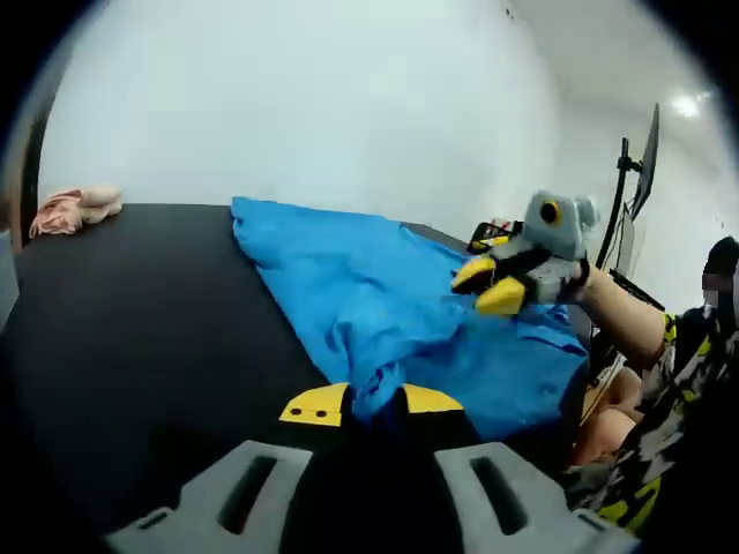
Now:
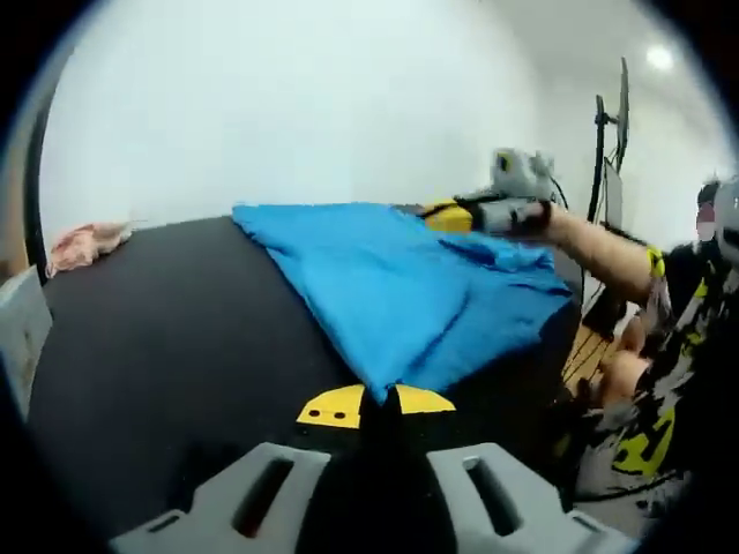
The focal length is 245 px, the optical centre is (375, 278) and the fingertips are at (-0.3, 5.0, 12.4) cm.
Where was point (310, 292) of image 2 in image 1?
[292, 304]
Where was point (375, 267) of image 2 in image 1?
[371, 289]
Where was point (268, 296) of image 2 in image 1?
[249, 300]
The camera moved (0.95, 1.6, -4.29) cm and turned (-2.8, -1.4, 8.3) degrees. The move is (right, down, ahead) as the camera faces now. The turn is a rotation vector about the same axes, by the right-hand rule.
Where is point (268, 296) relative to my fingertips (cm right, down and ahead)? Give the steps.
Same point in image 1: (249, 300)
Lens distortion: too large to triangulate
Depth by eye ≈ 20.4 cm
Right of the camera ≈ -9.5 cm
Down from the camera ≈ 1.5 cm
From the fingertips = (right, down, depth) - fingertips = (-9.5, 1.5, 20.4) - (-0.3, 5.0, 12.4) = (-9.2, -3.5, 8.0) cm
Between the fingers? no
